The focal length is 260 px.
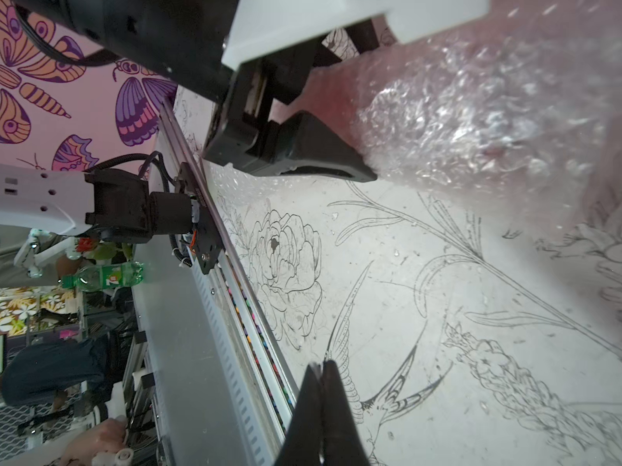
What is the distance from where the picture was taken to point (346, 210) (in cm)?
21.8

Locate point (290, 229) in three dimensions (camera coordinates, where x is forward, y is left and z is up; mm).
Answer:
(274, 21, 4)

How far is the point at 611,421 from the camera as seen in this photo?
0.364 ft

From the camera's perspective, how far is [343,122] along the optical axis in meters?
0.136

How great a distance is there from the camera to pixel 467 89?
91 millimetres

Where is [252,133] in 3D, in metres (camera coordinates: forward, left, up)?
(0.106, 0.023, 0.037)

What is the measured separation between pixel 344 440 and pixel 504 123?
102 mm

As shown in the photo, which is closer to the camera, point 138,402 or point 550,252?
point 550,252

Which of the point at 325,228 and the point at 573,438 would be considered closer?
the point at 573,438

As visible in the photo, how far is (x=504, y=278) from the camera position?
13.8 centimetres

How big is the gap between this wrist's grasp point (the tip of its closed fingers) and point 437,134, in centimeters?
9.9

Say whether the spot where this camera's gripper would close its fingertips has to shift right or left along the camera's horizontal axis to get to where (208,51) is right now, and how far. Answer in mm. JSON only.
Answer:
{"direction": "left", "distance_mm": 45}

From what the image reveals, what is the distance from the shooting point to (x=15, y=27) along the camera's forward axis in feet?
1.423

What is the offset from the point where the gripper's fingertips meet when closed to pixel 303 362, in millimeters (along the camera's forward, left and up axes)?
(167, 11, -70)

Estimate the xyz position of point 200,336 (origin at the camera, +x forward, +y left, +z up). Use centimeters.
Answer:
(46.0, 18.9, -16.5)

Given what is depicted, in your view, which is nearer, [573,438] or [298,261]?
[573,438]

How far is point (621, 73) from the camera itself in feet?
0.217

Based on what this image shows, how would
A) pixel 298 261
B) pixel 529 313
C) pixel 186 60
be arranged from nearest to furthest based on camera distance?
pixel 186 60 < pixel 529 313 < pixel 298 261

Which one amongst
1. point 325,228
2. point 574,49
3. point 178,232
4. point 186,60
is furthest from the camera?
point 178,232

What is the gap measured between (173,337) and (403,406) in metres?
0.535

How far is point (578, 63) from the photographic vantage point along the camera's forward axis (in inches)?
2.78

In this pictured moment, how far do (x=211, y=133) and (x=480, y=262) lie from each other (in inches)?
6.11

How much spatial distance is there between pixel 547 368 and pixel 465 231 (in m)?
0.073

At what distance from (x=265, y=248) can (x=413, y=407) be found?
0.664 feet

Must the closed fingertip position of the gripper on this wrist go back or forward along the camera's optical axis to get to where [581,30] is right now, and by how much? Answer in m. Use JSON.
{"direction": "back", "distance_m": 0.026}

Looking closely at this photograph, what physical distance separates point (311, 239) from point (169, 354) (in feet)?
1.712

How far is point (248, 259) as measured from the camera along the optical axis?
1.107ft
